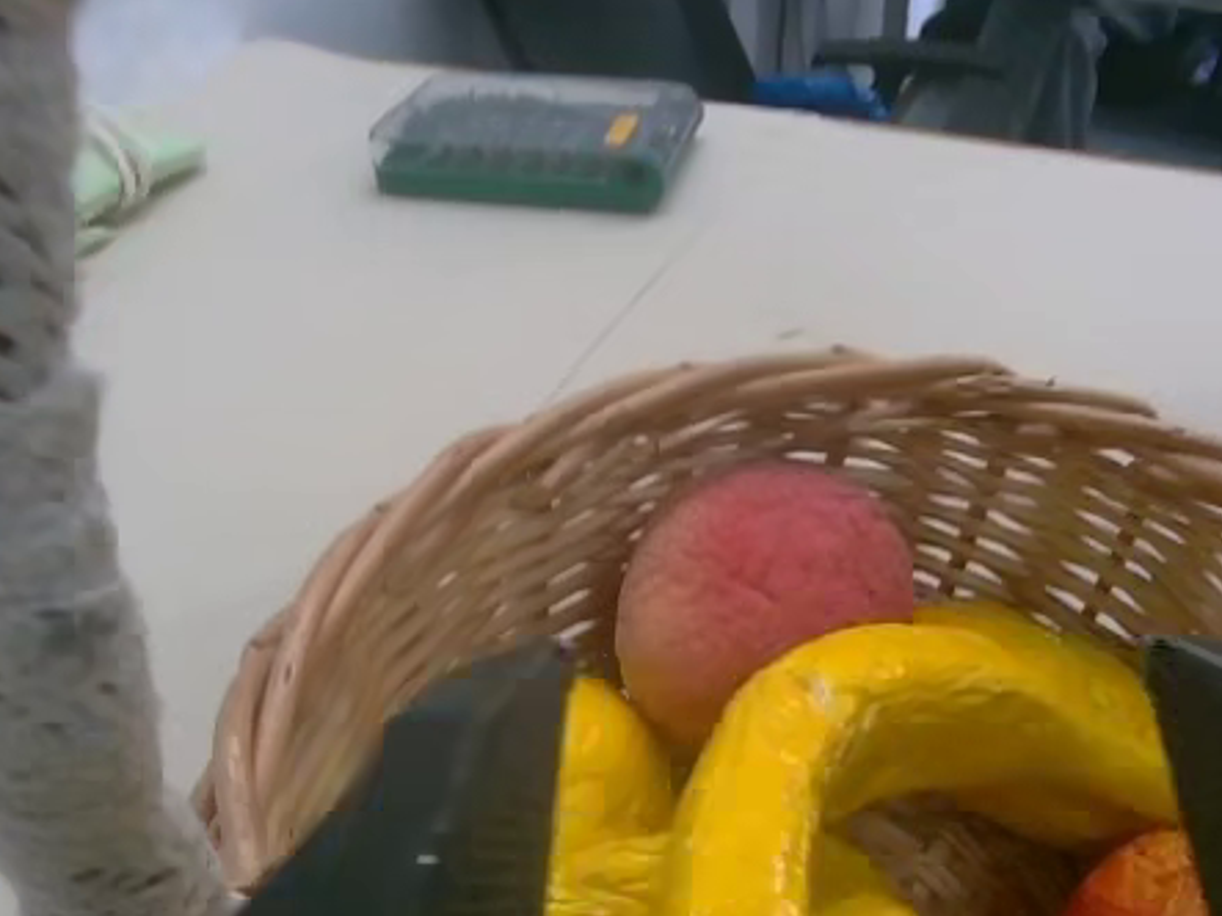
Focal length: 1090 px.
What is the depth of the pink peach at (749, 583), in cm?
22.1
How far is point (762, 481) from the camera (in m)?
0.221
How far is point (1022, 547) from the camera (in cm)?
23.4
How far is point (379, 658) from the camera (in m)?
0.185
